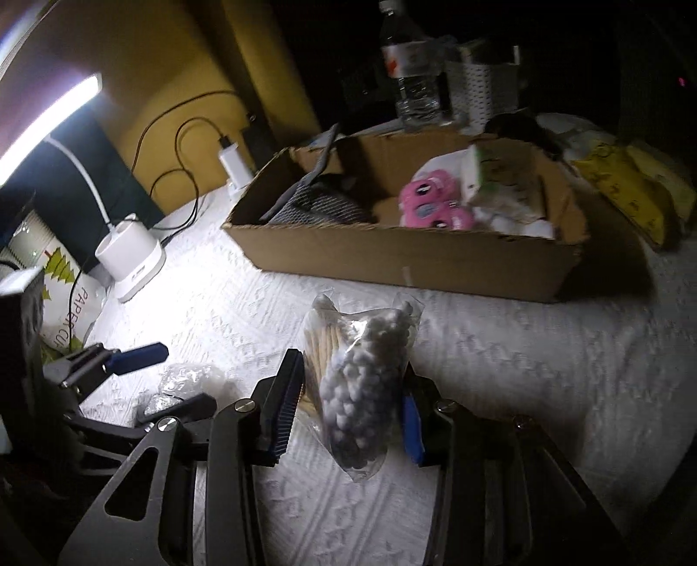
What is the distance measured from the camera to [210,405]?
139mm

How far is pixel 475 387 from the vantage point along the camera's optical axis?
141 millimetres

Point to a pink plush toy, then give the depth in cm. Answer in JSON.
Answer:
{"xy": [431, 208], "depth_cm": 18.3}

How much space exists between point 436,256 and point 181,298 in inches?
10.32

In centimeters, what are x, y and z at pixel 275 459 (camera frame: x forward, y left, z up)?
(6.6, 2.1, -5.2)

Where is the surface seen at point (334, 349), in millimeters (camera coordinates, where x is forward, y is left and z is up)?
(105, 4, -26)

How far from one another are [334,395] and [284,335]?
11.1 cm

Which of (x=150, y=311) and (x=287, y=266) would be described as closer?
(x=287, y=266)

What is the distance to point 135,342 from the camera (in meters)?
0.23

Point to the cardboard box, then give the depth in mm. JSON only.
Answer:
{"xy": [409, 261], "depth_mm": 166}

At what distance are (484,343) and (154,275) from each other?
389mm

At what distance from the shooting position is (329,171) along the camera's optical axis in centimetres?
26.7

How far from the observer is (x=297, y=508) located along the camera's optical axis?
0.12 metres

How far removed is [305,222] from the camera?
20.7 centimetres

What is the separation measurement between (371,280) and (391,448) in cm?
12.1

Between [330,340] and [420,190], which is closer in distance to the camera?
[330,340]

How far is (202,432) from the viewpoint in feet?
0.22

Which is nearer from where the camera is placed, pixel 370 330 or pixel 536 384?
pixel 370 330

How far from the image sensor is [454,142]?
0.653 feet
